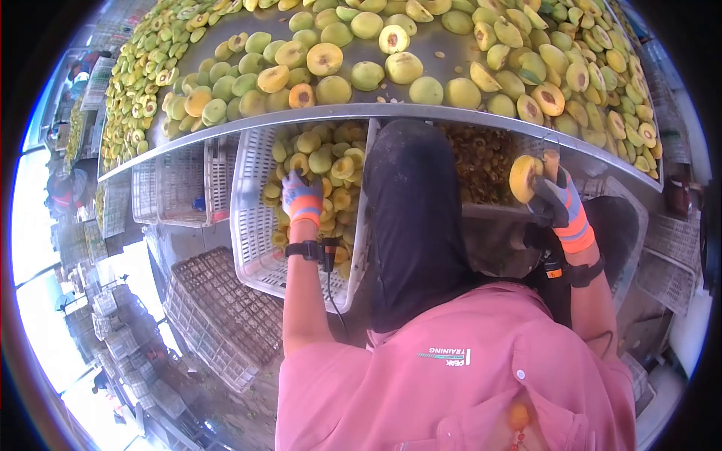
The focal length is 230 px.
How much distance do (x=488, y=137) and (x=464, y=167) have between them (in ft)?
0.467

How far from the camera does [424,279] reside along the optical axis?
32.4 cm

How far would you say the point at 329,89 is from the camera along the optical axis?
320 millimetres

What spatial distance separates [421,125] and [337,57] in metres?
0.202

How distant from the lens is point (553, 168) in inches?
8.43

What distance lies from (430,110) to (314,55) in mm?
223

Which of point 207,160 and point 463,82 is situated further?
point 207,160

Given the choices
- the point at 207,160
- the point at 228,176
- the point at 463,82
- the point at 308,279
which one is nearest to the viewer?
the point at 463,82

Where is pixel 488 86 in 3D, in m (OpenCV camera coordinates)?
(0.191, -0.239, 0.266)

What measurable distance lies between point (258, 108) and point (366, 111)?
226mm

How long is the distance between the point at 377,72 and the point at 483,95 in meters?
0.185

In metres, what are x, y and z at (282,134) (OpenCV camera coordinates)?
(-0.257, -0.320, 0.626)

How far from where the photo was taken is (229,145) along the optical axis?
0.672m

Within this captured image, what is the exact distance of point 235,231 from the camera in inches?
22.70

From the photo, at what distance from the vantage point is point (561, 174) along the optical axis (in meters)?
0.222

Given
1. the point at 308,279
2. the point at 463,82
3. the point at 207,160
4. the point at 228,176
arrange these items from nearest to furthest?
the point at 463,82, the point at 308,279, the point at 207,160, the point at 228,176

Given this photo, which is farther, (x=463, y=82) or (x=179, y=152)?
(x=179, y=152)

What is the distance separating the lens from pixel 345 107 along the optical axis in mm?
302

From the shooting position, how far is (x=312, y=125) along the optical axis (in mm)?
617

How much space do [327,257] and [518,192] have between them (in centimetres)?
35.8

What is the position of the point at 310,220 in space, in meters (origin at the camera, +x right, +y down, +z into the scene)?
(-0.107, -0.035, 0.431)

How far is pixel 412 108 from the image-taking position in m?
0.288
